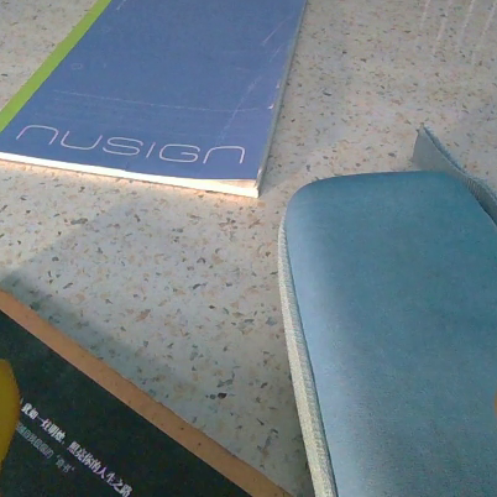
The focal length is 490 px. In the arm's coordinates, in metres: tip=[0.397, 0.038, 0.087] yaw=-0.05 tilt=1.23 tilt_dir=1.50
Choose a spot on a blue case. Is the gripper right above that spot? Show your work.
Blue case: at (408, 312)
Going straight down, the gripper lands at: (250, 473)
Error right in the image ≈ 0.048 m
Error up in the image ≈ 0.039 m
Image right, in the arm's axes = (cos(yaw), sin(yaw)) = (cos(-0.05), sin(-0.05)) = (0.999, -0.050)
Image up, in the arm's axes = (-sin(yaw), cos(yaw)) = (0.050, 0.999)
Move = error right × image right + error up × image up = 0.048 × (0.999, -0.050) + 0.039 × (0.050, 0.999) = (0.050, 0.037) m
Goal = tip + move = (0.397, 0.038) + (0.050, 0.037) = (0.447, 0.075) m
Distance to move = √(0.050² + 0.037²) = 0.062 m
Lined up (within 0.02 m)? 0.062 ≥ 0.02, so no
